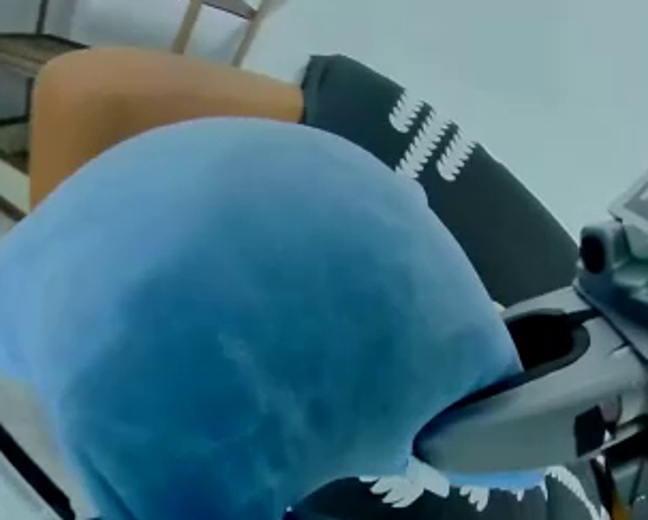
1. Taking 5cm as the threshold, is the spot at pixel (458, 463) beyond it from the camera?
Yes
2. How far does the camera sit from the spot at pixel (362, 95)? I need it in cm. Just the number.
68.6
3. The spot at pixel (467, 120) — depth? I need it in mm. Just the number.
736
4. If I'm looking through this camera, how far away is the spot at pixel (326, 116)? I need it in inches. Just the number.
27.4
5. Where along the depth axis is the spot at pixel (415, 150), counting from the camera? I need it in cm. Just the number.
69.9
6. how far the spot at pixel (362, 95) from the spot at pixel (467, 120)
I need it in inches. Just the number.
9.1
